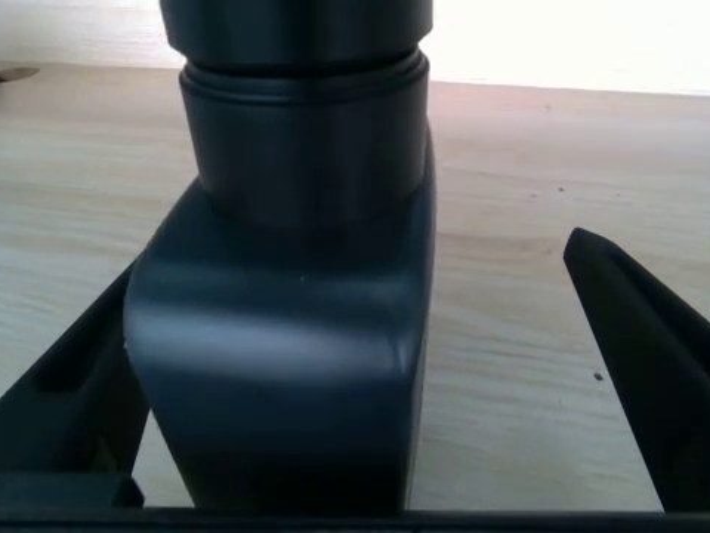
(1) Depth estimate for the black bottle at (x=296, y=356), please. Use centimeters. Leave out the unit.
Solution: 5.2
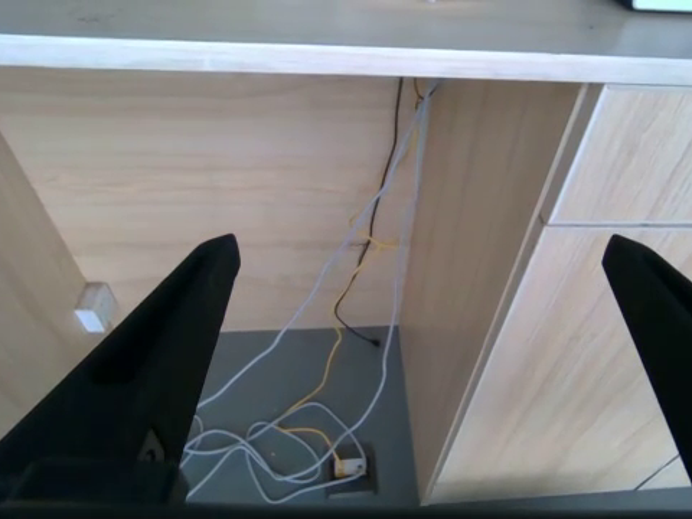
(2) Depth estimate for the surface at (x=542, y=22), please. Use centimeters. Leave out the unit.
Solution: 35.5
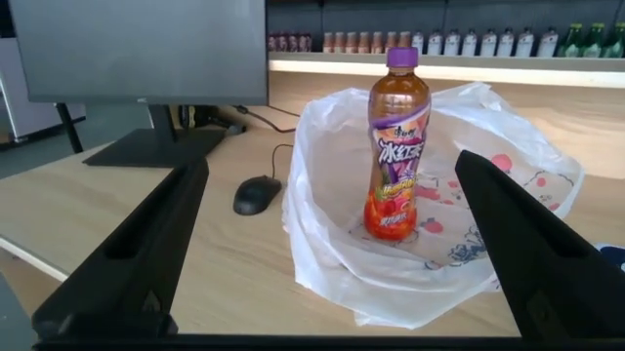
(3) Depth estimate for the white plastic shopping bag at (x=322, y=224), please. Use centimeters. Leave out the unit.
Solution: 32.4
